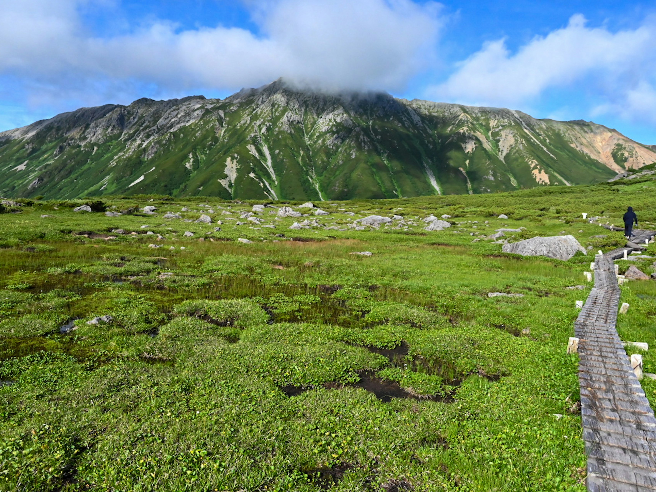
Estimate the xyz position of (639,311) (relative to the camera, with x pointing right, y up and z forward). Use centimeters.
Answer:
(2183, -458, 2181)

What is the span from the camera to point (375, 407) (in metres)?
12.4

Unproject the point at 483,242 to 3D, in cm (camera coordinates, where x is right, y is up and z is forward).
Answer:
(2656, 62, 5390)

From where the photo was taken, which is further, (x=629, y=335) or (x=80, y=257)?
(x=80, y=257)

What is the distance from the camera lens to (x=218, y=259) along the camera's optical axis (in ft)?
124

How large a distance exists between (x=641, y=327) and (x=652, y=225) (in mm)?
50419

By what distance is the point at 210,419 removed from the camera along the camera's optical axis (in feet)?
36.4

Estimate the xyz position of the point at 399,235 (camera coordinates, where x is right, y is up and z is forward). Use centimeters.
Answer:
(1430, 194, 6303)

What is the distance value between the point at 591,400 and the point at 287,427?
11.5 meters

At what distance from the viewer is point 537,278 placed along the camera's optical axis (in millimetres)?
31853

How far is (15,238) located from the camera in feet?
133

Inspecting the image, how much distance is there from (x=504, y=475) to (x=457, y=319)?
14427mm

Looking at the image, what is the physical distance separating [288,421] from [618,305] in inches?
972

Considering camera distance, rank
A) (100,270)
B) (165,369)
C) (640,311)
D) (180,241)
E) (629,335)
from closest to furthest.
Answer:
(165,369), (629,335), (640,311), (100,270), (180,241)

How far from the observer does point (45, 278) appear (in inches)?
1072

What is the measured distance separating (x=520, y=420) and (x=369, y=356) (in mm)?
7172

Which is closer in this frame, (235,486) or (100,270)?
(235,486)

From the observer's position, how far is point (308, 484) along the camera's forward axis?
29.1ft

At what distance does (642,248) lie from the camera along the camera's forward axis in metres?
39.5

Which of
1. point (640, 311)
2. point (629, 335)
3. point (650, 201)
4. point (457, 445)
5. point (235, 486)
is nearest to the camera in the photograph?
point (235, 486)

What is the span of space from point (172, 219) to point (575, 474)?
83.8 m

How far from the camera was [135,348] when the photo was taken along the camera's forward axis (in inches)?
640

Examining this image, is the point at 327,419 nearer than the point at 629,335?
Yes
